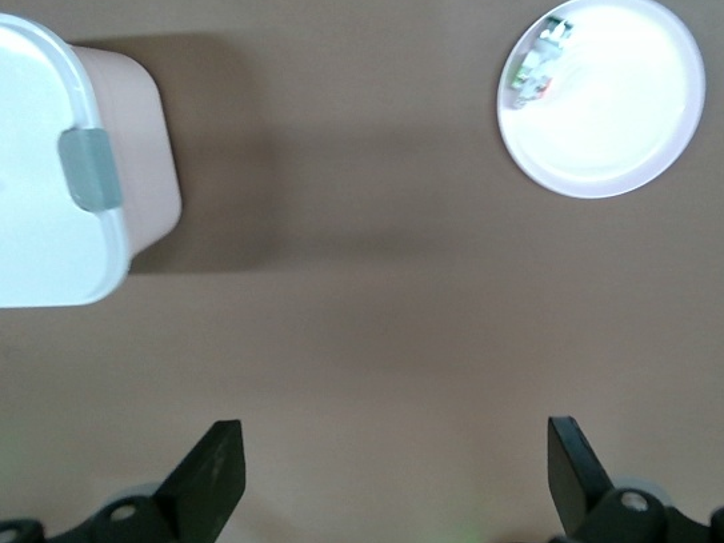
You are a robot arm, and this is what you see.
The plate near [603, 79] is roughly 18.7 centimeters across.
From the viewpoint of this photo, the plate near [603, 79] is 48.5 centimeters away.
